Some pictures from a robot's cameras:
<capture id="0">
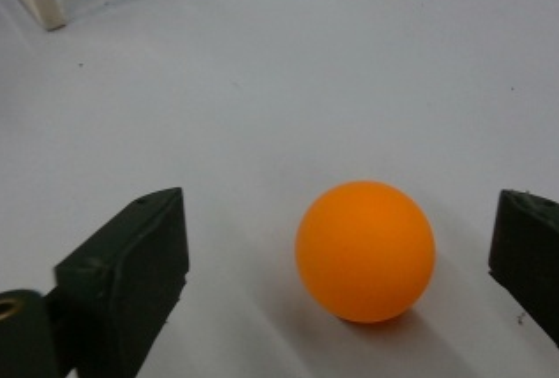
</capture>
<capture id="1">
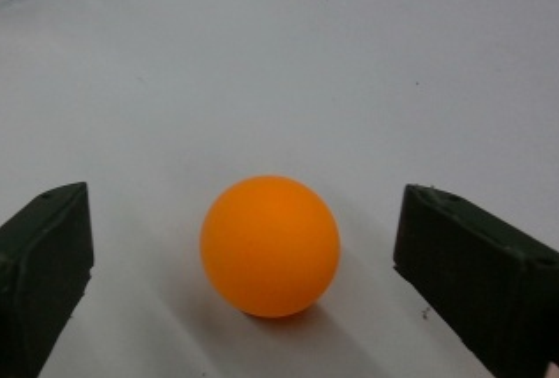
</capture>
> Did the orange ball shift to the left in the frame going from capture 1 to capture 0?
no
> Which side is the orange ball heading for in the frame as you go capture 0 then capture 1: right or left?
left
